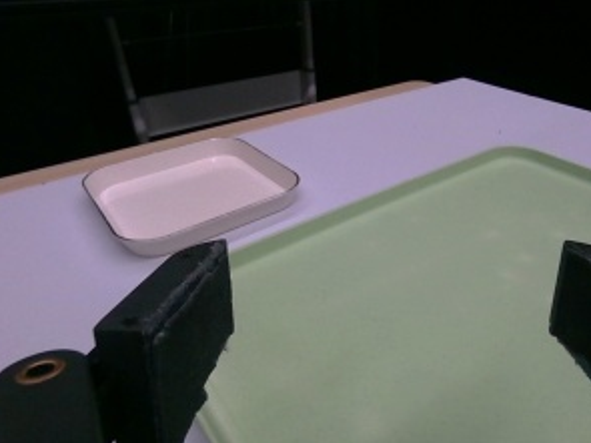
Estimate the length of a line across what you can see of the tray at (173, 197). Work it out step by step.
Actual span ≈ 15.6 cm
Opposite edges: (105, 218), (286, 170)
Span in pixels = √((286 − 105)² + (218 − 170)²) = 187 px
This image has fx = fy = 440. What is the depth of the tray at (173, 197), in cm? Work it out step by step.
Distance from the camera = focal length × actual span / span in pixels = 440 × 15.6 / 187 = 36.7 cm
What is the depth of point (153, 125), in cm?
169.3
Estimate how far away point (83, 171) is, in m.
0.479
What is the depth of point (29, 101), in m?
1.327
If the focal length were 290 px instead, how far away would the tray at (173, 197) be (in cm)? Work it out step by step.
Distance from the camera = focal length × actual span / span in pixels = 290 × 15.6 / 187 = 24.2 cm
